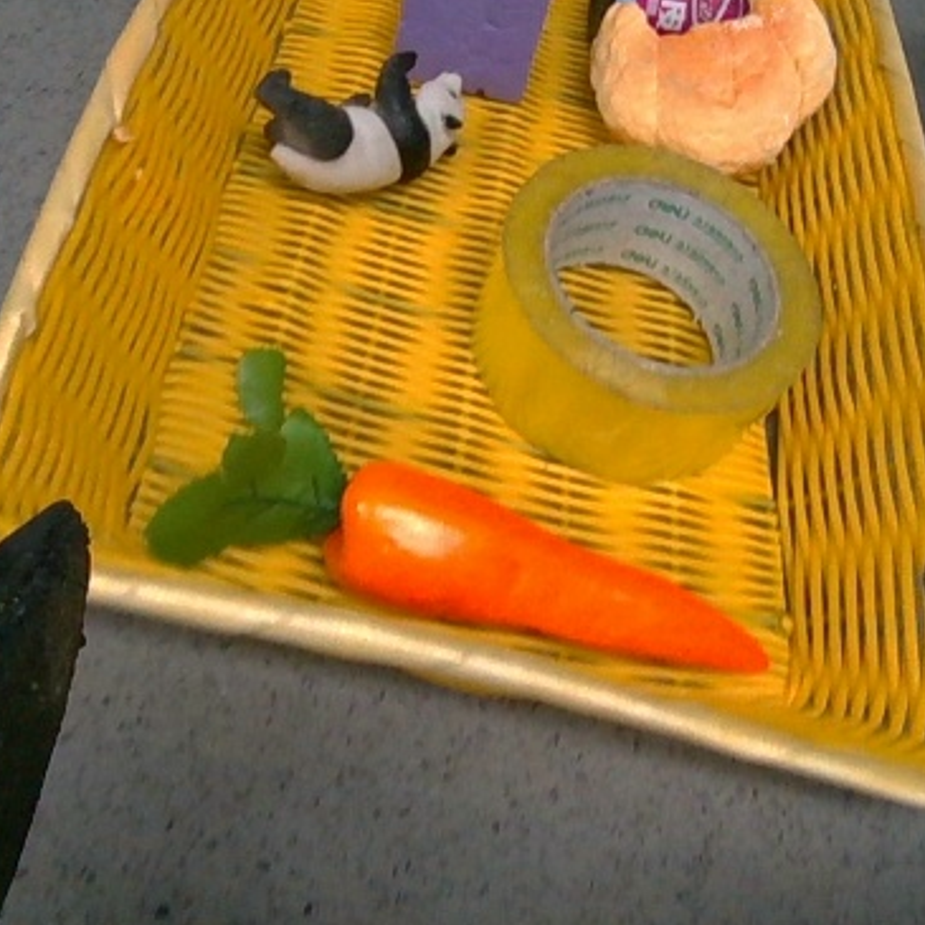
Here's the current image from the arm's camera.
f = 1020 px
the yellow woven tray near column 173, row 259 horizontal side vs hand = Left.
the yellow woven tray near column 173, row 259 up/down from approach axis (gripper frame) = Down 7.4 centimetres.
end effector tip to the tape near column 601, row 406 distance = 20.9 centimetres.
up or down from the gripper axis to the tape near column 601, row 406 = Down.
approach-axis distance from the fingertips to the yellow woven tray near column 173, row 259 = 23.0 centimetres.
